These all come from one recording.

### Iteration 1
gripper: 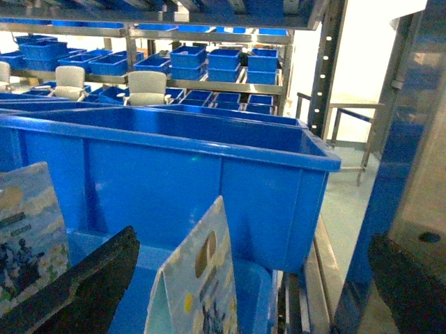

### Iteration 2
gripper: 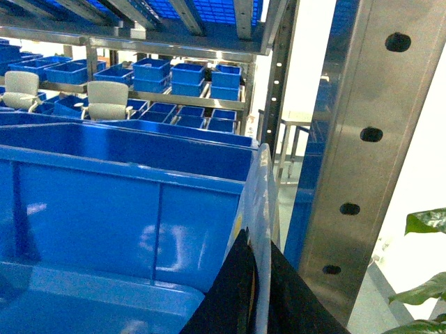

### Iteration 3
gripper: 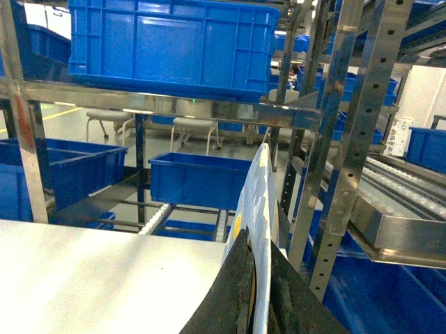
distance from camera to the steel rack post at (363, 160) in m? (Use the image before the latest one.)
0.168
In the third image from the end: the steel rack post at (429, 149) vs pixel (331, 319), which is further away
pixel (331, 319)
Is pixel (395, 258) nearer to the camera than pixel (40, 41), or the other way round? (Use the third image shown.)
pixel (395, 258)
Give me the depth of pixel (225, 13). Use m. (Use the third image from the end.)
0.860
